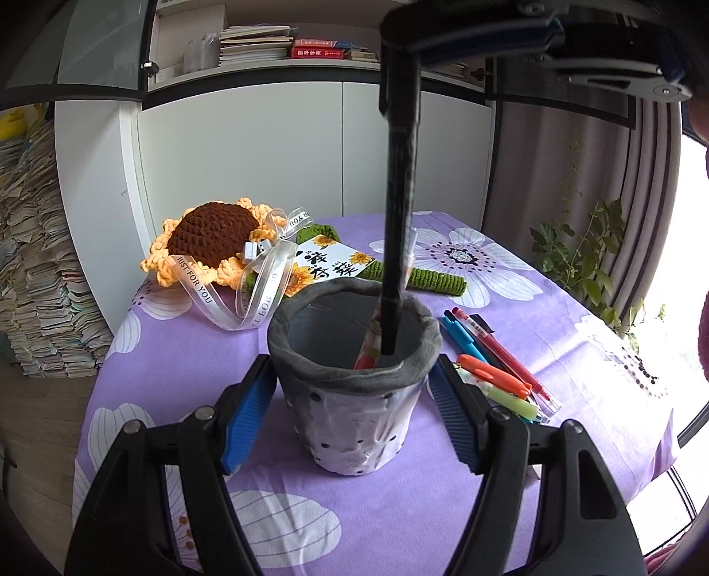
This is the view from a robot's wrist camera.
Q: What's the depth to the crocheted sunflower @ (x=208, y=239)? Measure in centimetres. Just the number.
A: 28.1
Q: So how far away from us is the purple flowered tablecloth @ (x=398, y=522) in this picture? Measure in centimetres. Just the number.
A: 11.0
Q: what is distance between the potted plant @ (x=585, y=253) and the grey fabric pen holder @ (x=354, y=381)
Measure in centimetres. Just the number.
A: 76.6
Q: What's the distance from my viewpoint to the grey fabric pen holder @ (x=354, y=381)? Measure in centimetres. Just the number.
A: 8.4
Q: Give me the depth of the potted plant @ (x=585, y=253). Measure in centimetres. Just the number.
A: 52.8
